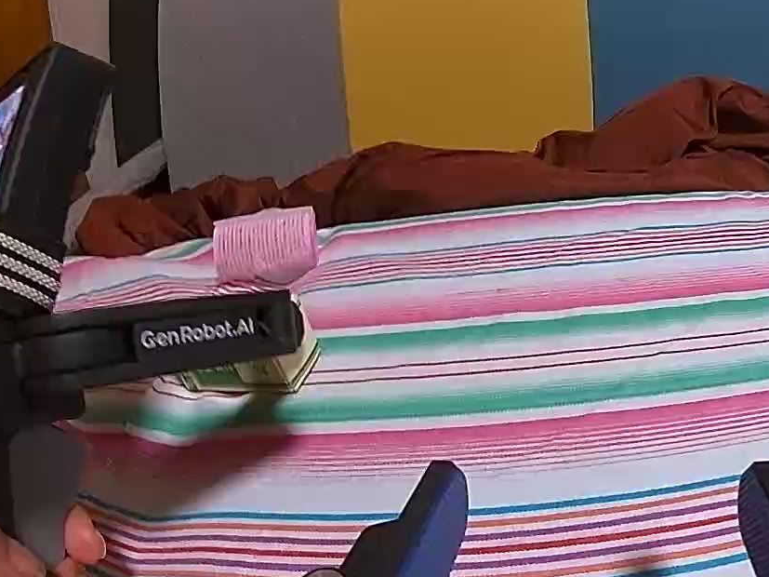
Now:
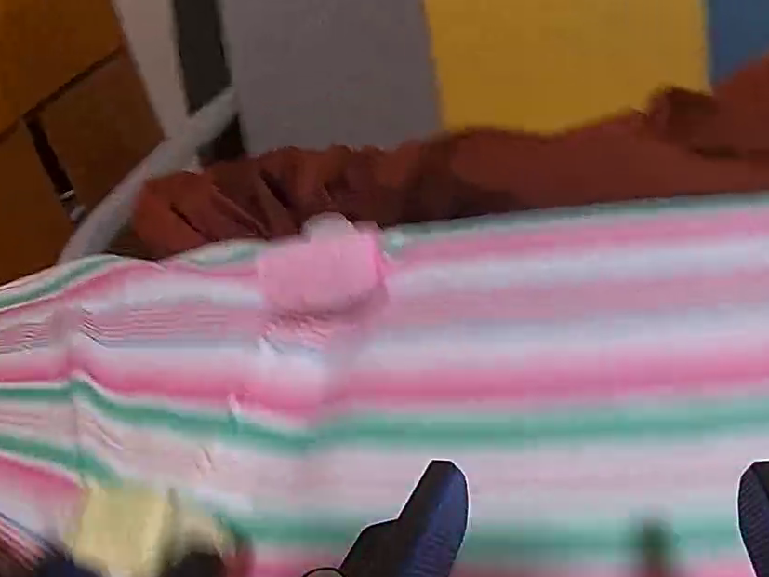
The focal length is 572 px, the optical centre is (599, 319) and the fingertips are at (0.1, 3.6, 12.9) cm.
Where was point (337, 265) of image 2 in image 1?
[282, 237]
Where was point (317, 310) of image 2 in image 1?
[263, 277]
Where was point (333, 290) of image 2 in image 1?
[278, 258]
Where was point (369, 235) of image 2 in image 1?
[309, 213]
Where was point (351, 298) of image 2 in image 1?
[292, 266]
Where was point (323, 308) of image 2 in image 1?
[268, 275]
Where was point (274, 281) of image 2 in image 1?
[226, 252]
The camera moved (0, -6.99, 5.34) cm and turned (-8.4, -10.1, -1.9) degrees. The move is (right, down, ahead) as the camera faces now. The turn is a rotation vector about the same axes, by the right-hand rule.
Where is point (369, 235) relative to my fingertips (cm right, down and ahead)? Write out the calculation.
Match in image 1: (309, 213)
Lens distortion: too large to triangulate
Depth ~ 25.8 cm
Right of the camera ~ -11.1 cm
Down from the camera ~ -4.0 cm
From the fingertips = (right, down, depth) - fingertips = (-11.1, -4.0, 25.8) - (0.1, 3.6, 12.9) = (-11.2, -7.6, 12.9) cm
Would the fingertips close on that exact spot? no
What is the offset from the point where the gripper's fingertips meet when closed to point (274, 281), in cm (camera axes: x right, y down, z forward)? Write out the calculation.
Match in image 1: (226, 252)
Lens distortion: too large to triangulate
Depth ~ 24.7 cm
Right of the camera ~ -15.9 cm
Down from the camera ~ -1.9 cm
From the fingertips = (right, down, depth) - fingertips = (-15.9, -1.9, 24.7) - (0.1, 3.6, 12.9) = (-16.0, -5.5, 11.8) cm
Would the fingertips close on that exact spot? no
